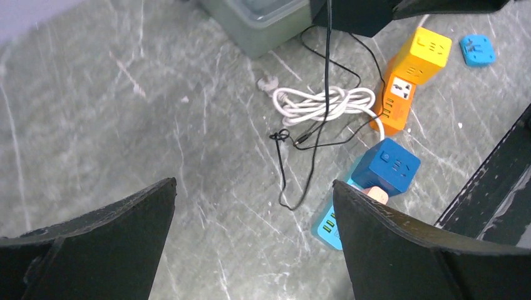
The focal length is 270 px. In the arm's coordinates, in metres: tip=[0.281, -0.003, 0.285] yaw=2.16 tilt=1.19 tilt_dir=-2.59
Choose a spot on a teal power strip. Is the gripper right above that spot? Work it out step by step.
Teal power strip: at (325, 231)
Where the gripper would land: (244, 215)
Gap right in the image ≈ 0.118 m
Gap up in the image ≈ -0.023 m
Image right, in the arm's axes = (cos(yaw), sin(yaw)) = (cos(2.16), sin(2.16)) = (-0.556, 0.831)
Image up, in the arm's axes = (-sin(yaw), cos(yaw)) = (-0.831, -0.556)
Move = gap right * image right + gap up * image up = 0.118 * (-0.556, 0.831) + (-0.023) * (-0.831, -0.556) = (-0.046, 0.111) m
Goal = tip + move = (0.281, -0.003) + (-0.046, 0.111) = (0.235, 0.108) m
Distance to move = sqrt((-0.046)^2 + 0.111^2) = 0.120 m
Lined up (within 0.02 m)? 0.120 >= 0.02, so no
